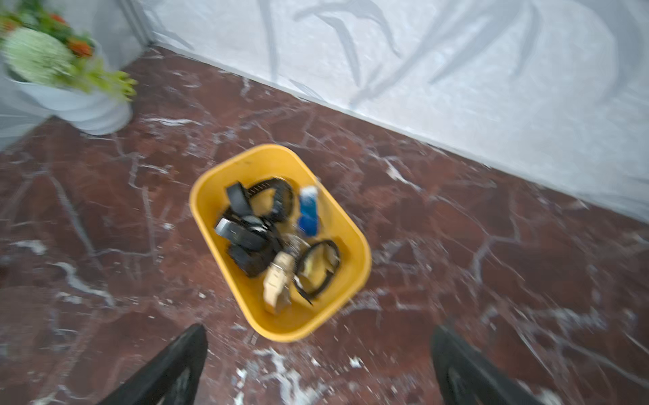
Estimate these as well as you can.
(1) What's the distance from my viewpoint to the yellow storage box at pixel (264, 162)? (in millimetres)
Solution: 379 mm
(2) How should I move, left or right, to get my gripper in line with the yellow storage box?
Solution: left
